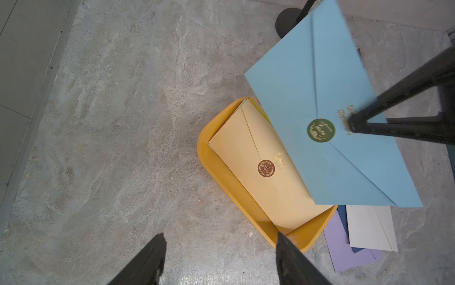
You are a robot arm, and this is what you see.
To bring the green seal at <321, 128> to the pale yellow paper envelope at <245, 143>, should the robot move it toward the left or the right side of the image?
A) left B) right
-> A
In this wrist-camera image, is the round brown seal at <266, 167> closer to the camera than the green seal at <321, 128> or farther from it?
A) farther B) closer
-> A
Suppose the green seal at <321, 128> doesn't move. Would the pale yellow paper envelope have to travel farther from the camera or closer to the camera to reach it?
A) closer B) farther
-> A
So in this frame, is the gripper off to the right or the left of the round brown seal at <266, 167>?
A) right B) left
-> B
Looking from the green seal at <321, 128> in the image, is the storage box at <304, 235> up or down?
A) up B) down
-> B
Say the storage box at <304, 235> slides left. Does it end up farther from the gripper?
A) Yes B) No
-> B
